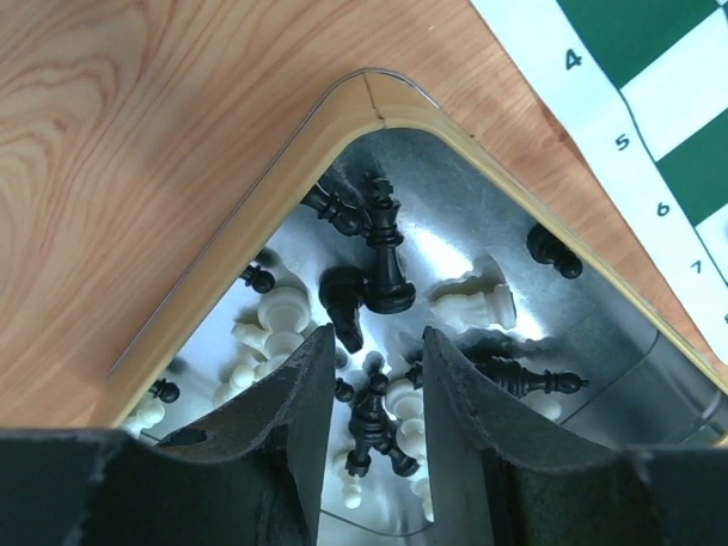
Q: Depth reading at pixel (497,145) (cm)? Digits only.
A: 18.0
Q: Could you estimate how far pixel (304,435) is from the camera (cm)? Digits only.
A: 8.1
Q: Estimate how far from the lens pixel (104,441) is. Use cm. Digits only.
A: 3.5
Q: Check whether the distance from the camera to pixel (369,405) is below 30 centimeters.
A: yes
